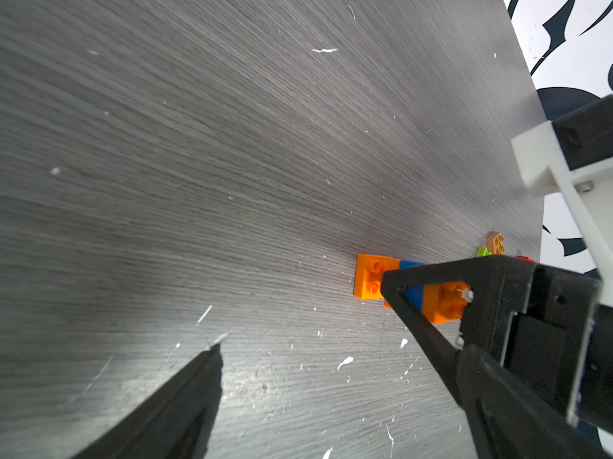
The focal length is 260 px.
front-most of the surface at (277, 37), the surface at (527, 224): the surface at (277, 37)
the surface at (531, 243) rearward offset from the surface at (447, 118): 0.234 m
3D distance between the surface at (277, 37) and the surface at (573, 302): 0.192 m
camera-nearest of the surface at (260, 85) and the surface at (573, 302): the surface at (573, 302)
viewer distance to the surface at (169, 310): 0.131 m
